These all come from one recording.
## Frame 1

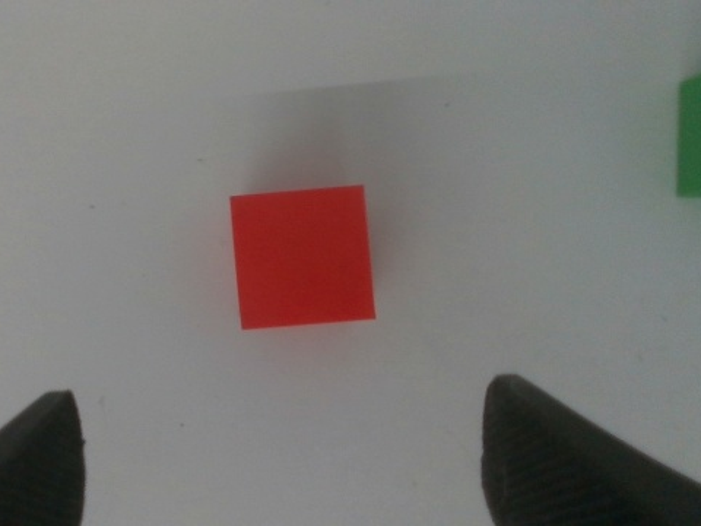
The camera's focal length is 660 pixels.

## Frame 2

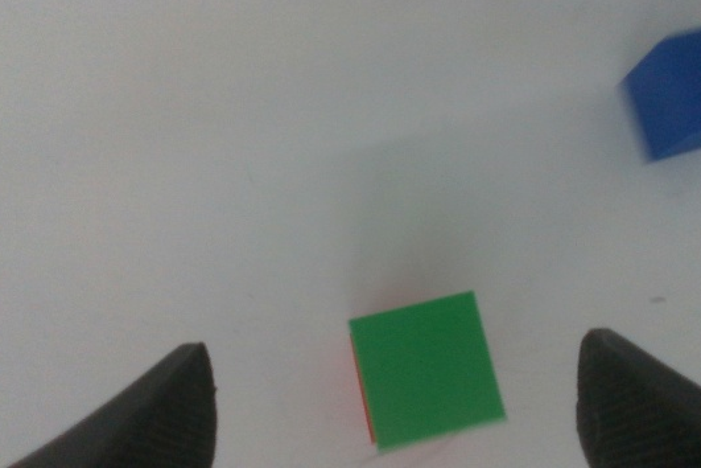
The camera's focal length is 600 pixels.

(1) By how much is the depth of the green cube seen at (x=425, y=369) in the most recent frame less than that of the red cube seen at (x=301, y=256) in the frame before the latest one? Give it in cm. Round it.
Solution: 3 cm
